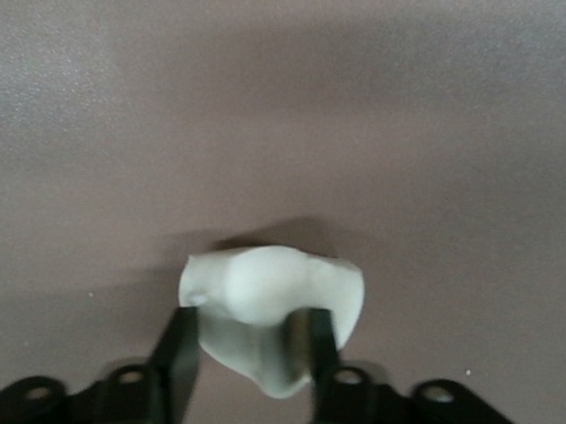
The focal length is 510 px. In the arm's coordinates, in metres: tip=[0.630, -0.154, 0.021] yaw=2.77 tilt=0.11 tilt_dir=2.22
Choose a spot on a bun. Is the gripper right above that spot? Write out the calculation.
Bun: at (274, 290)
Going straight down, the gripper lands at: (251, 356)
Gap right in the image ≈ 0.008 m
Gap up in the image ≈ 0.024 m
Image right, in the arm's axes = (cos(yaw), sin(yaw)) = (cos(2.77), sin(2.77)) = (-0.932, 0.363)
Image up, in the arm's axes = (-sin(yaw), cos(yaw)) = (-0.363, -0.932)
Move = gap right × image right + gap up × image up = 0.008 × (-0.932, 0.363) + 0.024 × (-0.363, -0.932) = (-0.016, -0.019) m
New position = tip + move = (0.630, -0.154) + (-0.016, -0.019) = (0.614, -0.173) m
Distance to move = √((-0.016)² + (-0.019)²) = 0.025 m
Lined up (within 0.02 m)? 0.025 ≥ 0.02, so no
